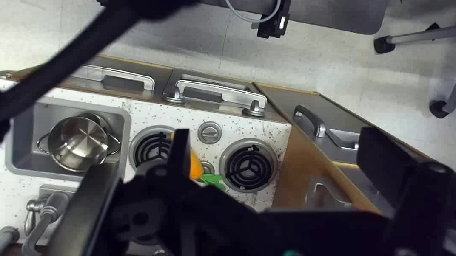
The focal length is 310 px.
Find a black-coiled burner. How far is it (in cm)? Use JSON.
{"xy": [248, 166], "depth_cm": 68.6}
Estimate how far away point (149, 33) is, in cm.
117.3
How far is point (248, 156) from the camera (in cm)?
68.2
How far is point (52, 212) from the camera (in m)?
0.654
